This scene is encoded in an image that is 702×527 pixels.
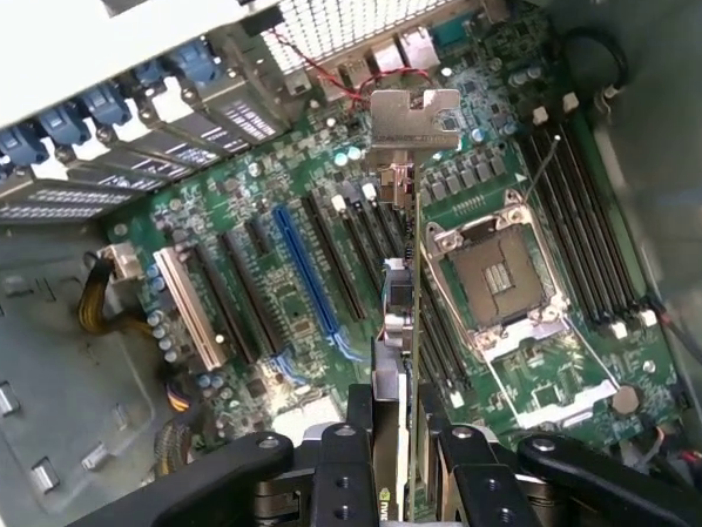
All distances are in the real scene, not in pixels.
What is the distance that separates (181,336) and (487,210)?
0.224m

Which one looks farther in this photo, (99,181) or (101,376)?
(101,376)

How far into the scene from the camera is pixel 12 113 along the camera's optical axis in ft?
0.509

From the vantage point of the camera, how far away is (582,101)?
29.3cm

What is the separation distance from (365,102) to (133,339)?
0.217 m

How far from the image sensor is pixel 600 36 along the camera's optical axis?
0.247 meters

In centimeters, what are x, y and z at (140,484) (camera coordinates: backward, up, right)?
(-25.7, -12.4, -11.9)

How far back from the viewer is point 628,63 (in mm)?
242

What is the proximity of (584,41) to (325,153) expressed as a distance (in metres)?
0.167

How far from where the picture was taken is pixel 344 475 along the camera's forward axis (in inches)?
3.44

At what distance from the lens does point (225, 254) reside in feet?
0.996

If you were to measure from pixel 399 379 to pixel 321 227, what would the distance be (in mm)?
171

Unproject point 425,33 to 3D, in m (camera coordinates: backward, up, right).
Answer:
(-0.265, 0.132, 0.043)

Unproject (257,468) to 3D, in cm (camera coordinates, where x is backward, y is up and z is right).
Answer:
(-9.3, -4.2, -1.9)

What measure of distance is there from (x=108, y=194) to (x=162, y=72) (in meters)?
0.110

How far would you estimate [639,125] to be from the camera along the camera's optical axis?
254 millimetres

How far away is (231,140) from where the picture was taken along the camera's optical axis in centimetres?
26.6

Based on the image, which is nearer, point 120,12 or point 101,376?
point 120,12

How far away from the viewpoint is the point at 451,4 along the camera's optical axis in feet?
0.852

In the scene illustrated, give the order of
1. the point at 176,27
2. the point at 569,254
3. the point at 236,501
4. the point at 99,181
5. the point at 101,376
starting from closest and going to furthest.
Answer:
the point at 236,501 < the point at 176,27 < the point at 99,181 < the point at 101,376 < the point at 569,254

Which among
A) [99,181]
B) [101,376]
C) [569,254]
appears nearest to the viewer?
[99,181]

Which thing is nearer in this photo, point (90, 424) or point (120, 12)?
point (120, 12)

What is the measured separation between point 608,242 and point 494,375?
4.52 inches
